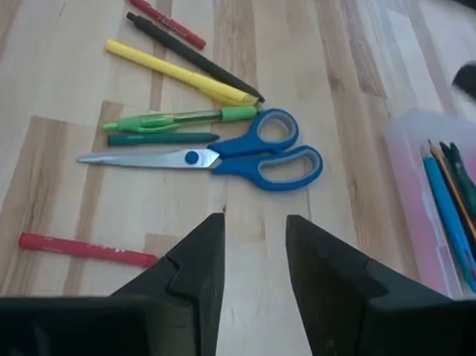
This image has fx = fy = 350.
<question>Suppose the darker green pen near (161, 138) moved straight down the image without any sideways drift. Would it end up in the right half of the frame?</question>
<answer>no</answer>
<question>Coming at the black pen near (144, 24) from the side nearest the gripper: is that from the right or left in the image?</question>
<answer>right</answer>
